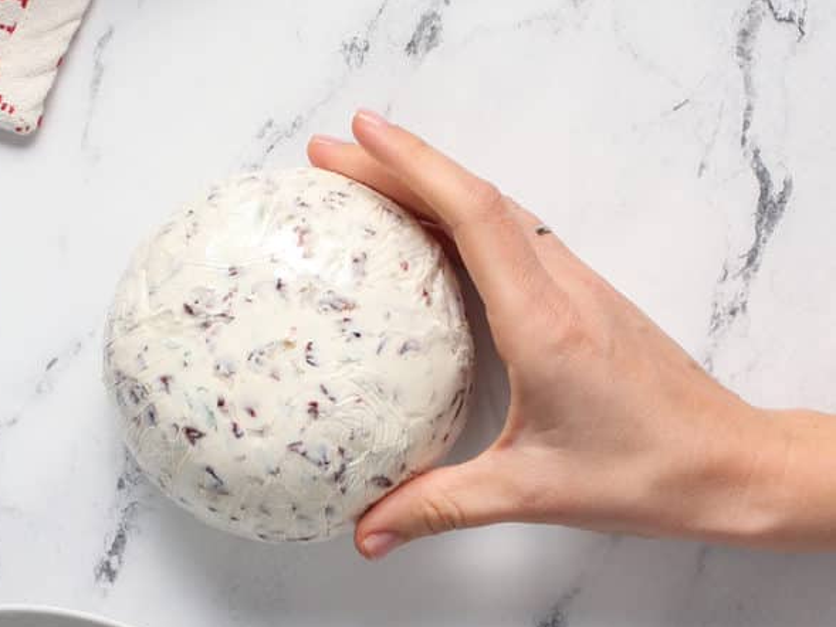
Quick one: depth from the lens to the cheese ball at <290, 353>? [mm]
approx. 643 mm
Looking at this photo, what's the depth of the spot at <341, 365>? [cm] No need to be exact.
approx. 64 cm
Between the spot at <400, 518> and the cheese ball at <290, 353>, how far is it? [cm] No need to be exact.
approx. 7 cm
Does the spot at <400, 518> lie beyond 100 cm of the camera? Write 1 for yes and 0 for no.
0
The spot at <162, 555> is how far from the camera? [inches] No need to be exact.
approx. 29 in
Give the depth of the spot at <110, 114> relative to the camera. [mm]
approx. 722 mm
